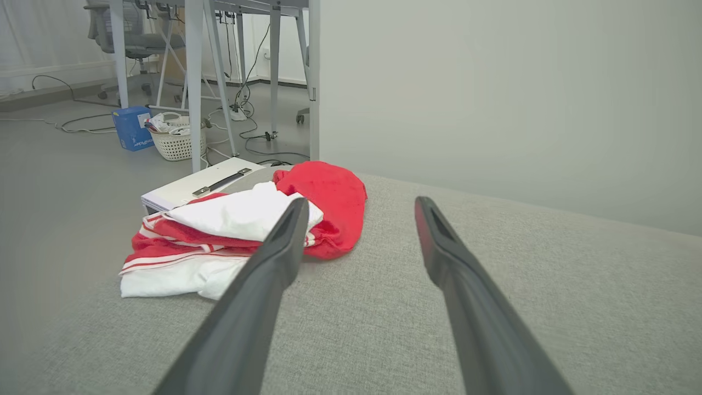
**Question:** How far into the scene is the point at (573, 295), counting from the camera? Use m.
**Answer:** about 0.262 meters

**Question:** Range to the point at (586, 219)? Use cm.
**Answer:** about 40.9 centimeters

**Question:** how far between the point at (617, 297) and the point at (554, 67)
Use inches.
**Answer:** about 17.5 inches

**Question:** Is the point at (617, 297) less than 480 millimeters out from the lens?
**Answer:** yes

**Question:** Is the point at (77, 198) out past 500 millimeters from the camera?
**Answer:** yes

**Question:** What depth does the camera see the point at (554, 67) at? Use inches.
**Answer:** about 20.0 inches

